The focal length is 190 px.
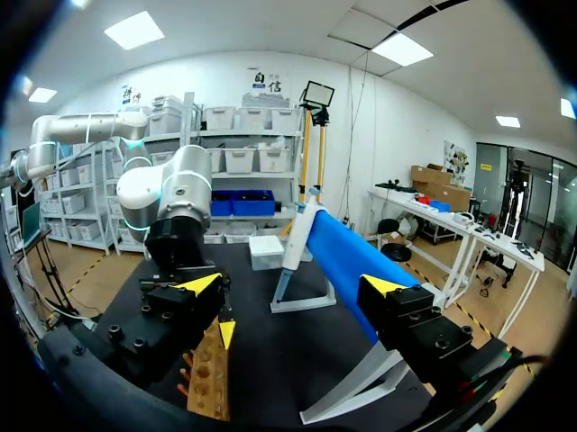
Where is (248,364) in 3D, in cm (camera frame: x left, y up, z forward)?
(8.2, -28.8, 25.9)

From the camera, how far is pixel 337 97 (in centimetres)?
225.6

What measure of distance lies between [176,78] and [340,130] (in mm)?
2383

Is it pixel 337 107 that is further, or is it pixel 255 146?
pixel 337 107

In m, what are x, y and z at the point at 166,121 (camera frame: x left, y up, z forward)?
(1.263, 0.895, 1.447)

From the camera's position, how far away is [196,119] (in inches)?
70.16

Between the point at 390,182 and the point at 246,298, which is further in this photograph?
the point at 390,182

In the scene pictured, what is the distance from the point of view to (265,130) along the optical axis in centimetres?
169.5

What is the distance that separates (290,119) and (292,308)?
5.656 ft

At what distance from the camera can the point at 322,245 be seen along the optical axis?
271 mm

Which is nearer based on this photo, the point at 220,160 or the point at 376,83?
the point at 220,160

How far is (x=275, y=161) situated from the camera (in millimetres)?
1751

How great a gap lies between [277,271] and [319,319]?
233 mm

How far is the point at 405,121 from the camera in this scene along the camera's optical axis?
256.6 centimetres

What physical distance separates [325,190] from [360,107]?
1.356 m

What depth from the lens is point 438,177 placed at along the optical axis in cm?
257.7

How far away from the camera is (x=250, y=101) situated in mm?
2032
